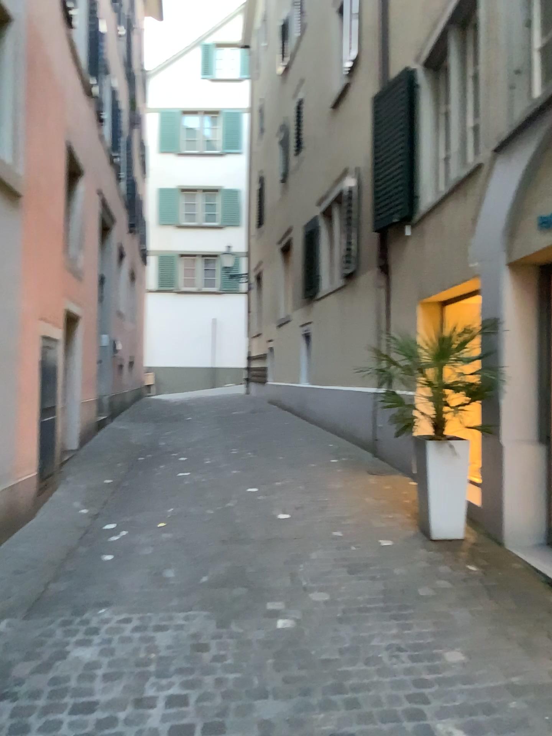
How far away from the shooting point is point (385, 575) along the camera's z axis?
3.66 m

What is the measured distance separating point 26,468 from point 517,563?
3.42 meters

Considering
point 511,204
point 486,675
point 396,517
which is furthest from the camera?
point 396,517

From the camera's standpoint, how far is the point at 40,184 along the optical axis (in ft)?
14.8

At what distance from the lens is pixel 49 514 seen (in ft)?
15.5

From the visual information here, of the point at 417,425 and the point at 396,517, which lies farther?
the point at 396,517

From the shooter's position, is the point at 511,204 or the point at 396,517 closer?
the point at 511,204

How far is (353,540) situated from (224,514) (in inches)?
43.1

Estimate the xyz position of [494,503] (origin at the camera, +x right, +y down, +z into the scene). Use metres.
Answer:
(1.56, 1.02, 4.34)

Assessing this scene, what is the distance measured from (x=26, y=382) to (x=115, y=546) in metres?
1.30

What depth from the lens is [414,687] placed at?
96.4 inches

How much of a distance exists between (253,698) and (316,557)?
1604 millimetres

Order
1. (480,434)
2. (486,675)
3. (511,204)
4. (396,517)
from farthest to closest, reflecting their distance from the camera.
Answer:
(396,517), (480,434), (511,204), (486,675)

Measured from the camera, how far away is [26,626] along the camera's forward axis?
2.94 m

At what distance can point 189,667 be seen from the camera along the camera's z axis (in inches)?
103

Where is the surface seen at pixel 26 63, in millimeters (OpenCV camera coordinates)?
(-1722, -2052, 4230)

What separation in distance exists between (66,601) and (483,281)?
11.3 ft

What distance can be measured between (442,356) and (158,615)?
2.47m

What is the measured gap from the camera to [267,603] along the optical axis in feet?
10.7

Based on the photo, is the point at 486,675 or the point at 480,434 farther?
the point at 480,434

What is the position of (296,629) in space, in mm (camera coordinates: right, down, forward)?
(103, 1304, 2957)

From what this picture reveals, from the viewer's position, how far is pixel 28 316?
4305 mm

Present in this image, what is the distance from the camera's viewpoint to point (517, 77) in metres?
4.24
